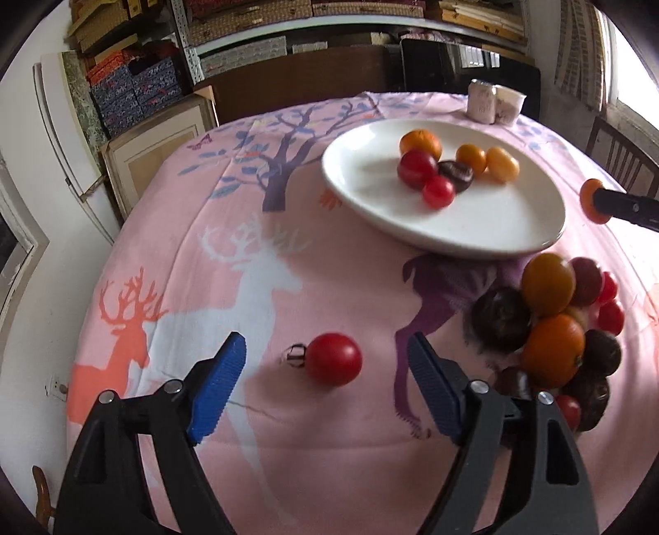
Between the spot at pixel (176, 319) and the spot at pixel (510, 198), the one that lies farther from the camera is the spot at pixel (510, 198).
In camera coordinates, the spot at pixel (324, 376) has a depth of 120 mm.
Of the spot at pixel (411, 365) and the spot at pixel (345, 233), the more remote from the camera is the spot at pixel (345, 233).
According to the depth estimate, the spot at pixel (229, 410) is 125 mm from the camera.
